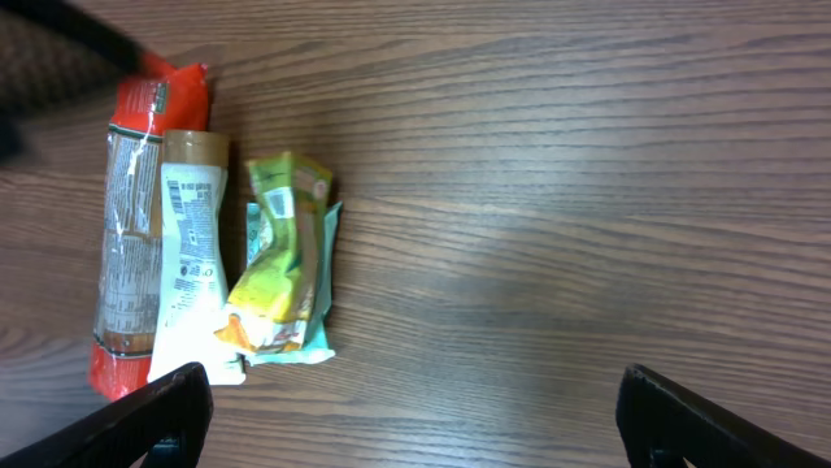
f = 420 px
Input: The distance from the gripper fingertips to the cream tube is what? (Unit: millimeters) Use a full sentence.
Output: From the end effector fingertips to the cream tube it is 289 millimetres.
Input: Relative to the gripper, how far over to the left or right is the green packet at pixel (316,351)? (Unit: millimeters) Use a full sentence.
Output: Measured left/right from the fingertips, the green packet at pixel (316,351) sits 77 millimetres left.
Input: Tell me the along-axis distance from the gripper's tips to the green packet at pixel (316,351). (Unit: millimeters) Use a full sentence.
Output: Depth-wise, along the approach, the green packet at pixel (316,351) lies in front of the fingers by 193 millimetres.
